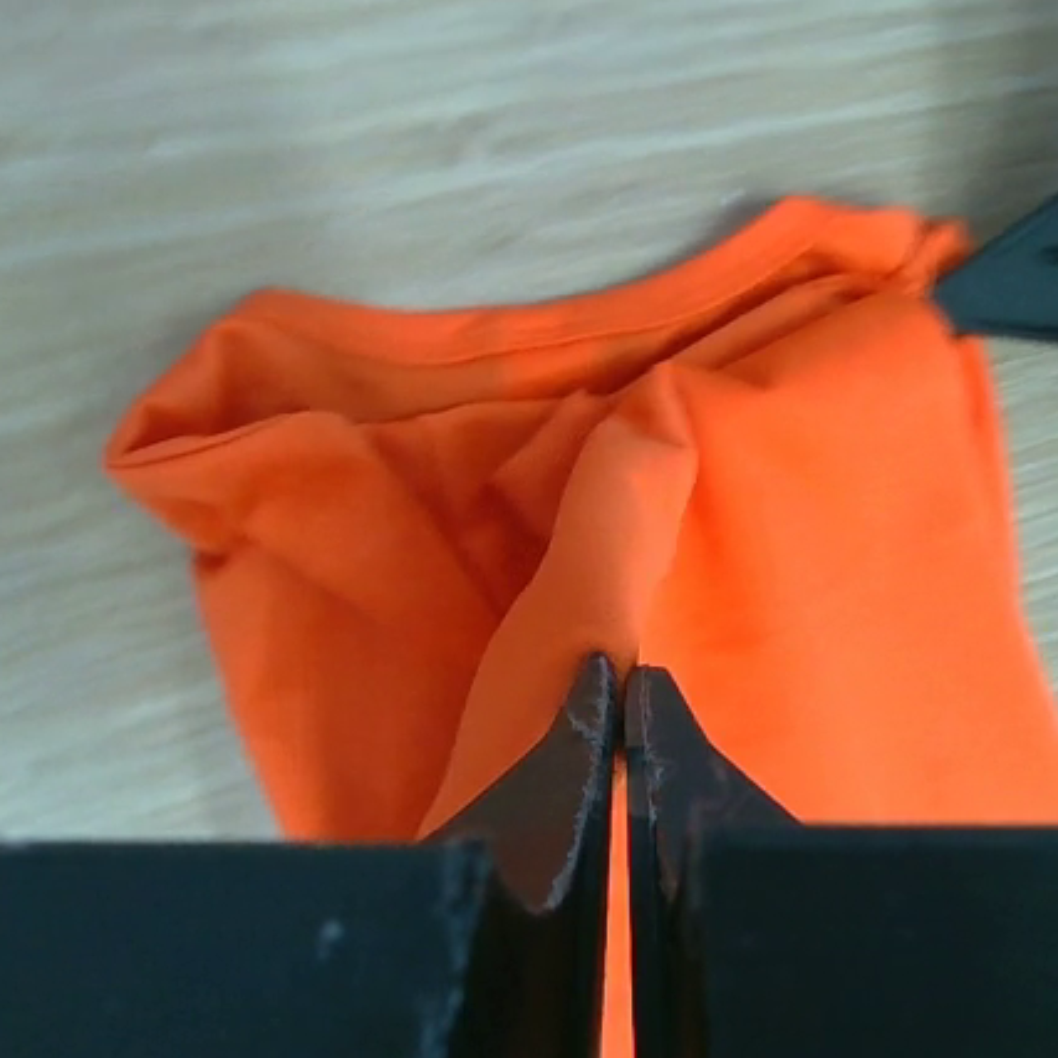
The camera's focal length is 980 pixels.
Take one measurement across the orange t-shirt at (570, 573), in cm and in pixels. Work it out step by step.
Real span ≈ 21.9 cm
Edges: (212, 637), (1007, 497)
Span in pixels = √((1007 - 212)² + (637 - 497)²) = 807 px
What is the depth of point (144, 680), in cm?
23.4
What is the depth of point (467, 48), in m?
0.241
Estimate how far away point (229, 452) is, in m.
0.212
